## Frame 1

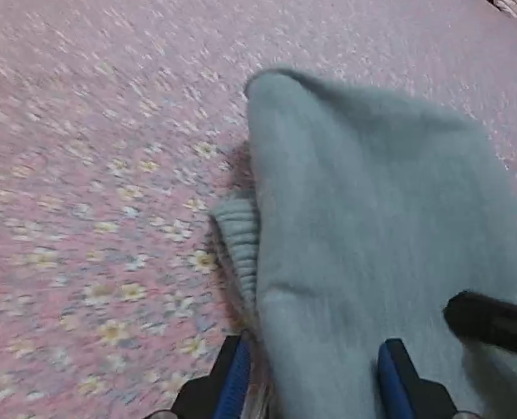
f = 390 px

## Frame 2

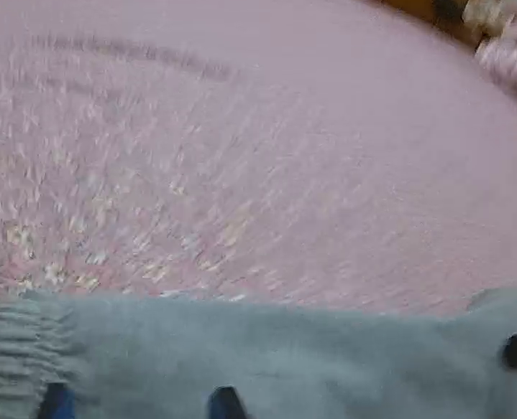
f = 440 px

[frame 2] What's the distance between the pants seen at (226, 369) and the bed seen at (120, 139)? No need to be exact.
About 181 mm

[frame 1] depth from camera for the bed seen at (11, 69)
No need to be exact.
About 208 mm

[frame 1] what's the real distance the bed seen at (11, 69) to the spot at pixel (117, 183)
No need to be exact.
About 136 mm

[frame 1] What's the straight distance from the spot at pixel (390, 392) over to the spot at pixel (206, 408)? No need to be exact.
About 50 mm

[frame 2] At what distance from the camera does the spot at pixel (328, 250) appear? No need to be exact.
About 273 mm

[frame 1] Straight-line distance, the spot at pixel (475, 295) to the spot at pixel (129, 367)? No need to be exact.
About 137 mm

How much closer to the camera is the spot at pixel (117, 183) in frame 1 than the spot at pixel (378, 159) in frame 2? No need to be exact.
221 mm

